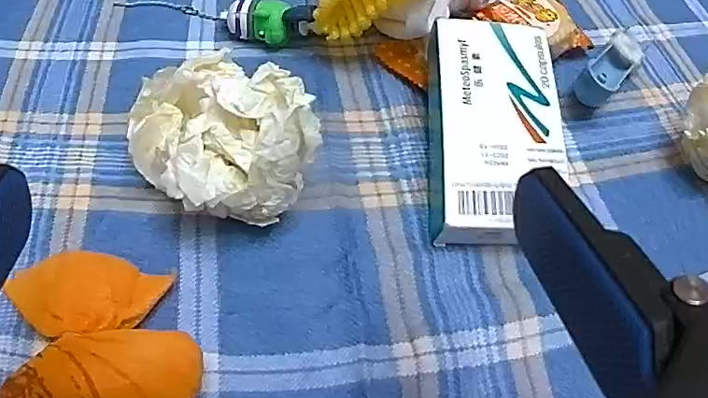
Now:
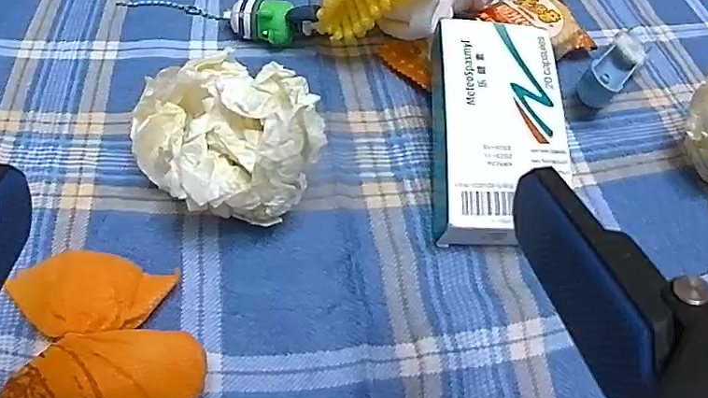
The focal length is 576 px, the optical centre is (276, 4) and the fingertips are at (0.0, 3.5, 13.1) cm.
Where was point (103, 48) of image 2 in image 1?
[100, 48]
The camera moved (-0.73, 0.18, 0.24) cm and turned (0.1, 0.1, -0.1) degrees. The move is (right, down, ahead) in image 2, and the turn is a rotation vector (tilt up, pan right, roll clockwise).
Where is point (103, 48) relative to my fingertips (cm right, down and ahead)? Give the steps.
Match in image 1: (100, 48)
Lens distortion: too large to triangulate
Estimated depth ≈ 26.6 cm
Right of the camera ≈ -8.3 cm
Down from the camera ≈ 2.1 cm
From the fingertips = (right, down, depth) - fingertips = (-8.3, 2.1, 26.6) - (0.0, 3.5, 13.1) = (-8.3, -1.4, 13.5) cm
Between the fingers? no
